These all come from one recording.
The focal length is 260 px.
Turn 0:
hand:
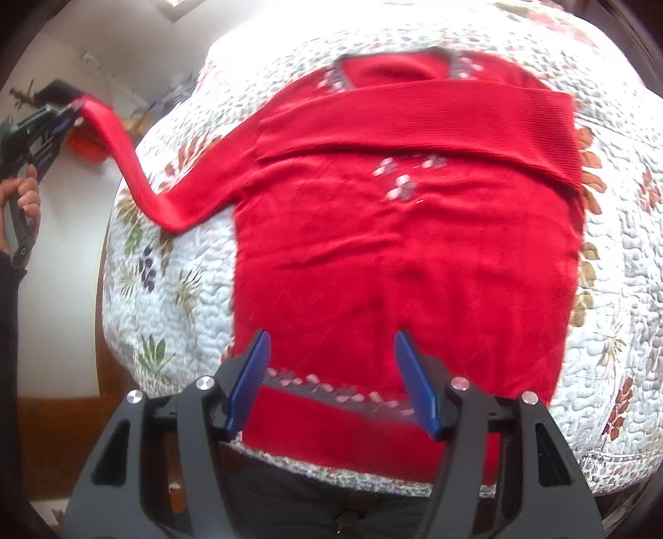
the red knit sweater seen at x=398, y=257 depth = 25 cm
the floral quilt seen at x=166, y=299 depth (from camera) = 38 cm
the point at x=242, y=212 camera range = 33 cm
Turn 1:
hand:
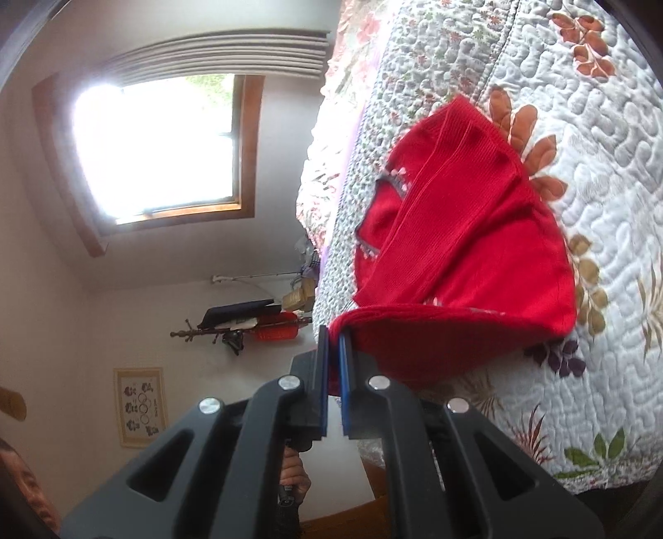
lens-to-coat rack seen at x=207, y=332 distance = 222 cm
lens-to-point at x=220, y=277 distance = 275 cm
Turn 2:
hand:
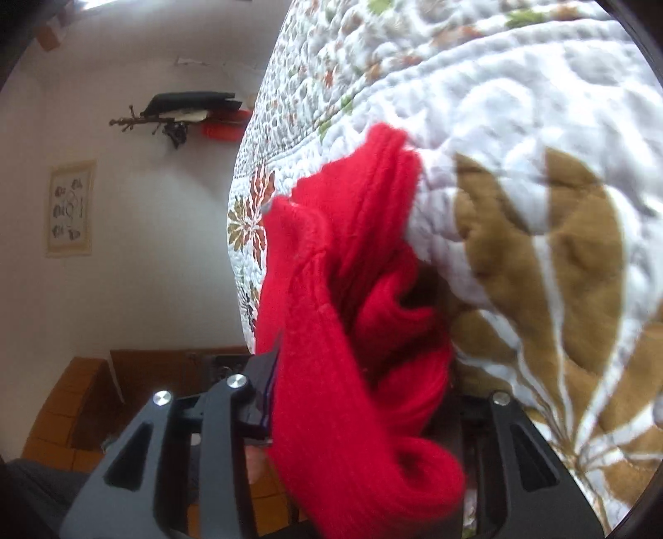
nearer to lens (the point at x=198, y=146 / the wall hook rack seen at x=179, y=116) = the wall hook rack seen at x=179, y=116
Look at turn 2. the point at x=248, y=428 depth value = 6 cm
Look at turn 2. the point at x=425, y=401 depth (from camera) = 7 cm
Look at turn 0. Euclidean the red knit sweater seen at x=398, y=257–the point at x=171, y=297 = 38 cm
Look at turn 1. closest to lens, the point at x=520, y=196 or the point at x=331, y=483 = the point at x=520, y=196
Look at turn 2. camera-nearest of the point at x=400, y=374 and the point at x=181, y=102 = the point at x=400, y=374
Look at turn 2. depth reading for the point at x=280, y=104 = 25 cm
